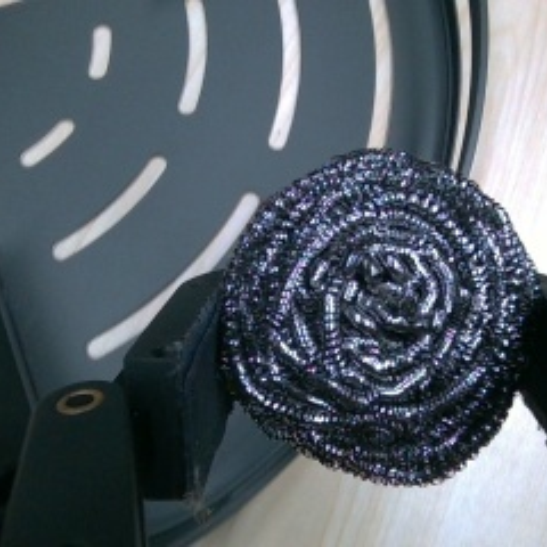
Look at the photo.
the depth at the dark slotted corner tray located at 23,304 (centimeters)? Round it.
Approximately 19 centimeters.
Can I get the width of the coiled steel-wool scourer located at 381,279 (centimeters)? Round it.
About 5 centimeters across.
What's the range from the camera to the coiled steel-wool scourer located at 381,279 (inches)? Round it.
Close to 3 inches.
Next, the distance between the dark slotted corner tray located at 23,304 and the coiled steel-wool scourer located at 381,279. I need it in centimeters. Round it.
Straight line: 16 centimeters.
